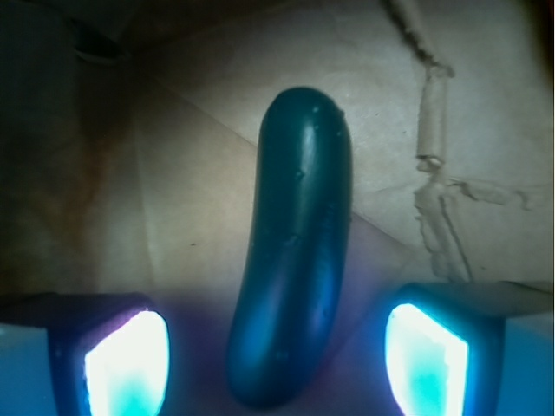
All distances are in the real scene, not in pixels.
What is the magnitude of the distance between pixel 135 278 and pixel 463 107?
0.370ft

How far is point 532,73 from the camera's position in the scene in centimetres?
7.0

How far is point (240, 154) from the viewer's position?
0.294ft

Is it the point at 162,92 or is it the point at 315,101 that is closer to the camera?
the point at 315,101

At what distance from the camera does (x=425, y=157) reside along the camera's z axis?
3.07 inches

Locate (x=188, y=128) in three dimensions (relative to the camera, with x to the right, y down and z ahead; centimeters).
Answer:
(-2.4, -2.7, 9.3)

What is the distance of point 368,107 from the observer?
81 mm

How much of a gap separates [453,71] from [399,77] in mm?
15

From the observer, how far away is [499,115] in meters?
0.073

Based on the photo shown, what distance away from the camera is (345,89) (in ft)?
0.271

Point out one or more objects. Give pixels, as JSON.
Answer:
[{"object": "plastic pickle", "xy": [293, 252]}]

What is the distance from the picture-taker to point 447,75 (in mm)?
77

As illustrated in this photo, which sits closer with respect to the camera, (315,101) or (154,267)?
(315,101)

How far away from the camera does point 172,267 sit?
0.306ft

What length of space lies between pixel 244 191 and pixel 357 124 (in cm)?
3.9

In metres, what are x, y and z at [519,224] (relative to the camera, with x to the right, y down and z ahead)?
(0.069, 0.003, 0.072)

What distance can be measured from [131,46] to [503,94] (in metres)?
0.113
